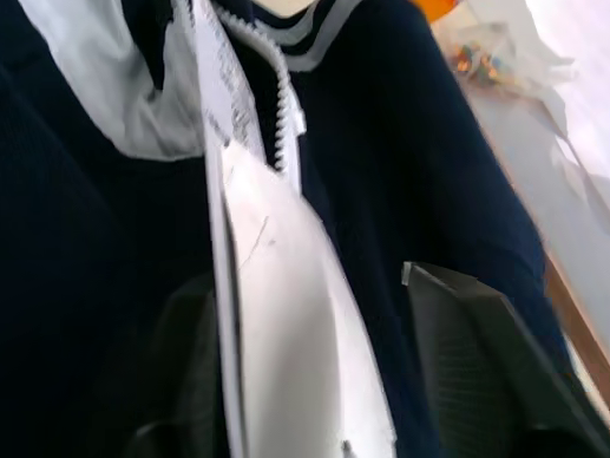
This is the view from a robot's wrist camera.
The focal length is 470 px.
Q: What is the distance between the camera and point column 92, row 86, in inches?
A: 5.5 in
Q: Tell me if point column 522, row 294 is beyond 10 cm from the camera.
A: Yes
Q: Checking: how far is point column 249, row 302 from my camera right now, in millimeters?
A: 85 mm
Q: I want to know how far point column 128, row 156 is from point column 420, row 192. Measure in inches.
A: 4.5 in
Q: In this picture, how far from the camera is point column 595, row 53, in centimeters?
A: 58.4 cm
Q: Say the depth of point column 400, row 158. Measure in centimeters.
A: 19.9 cm
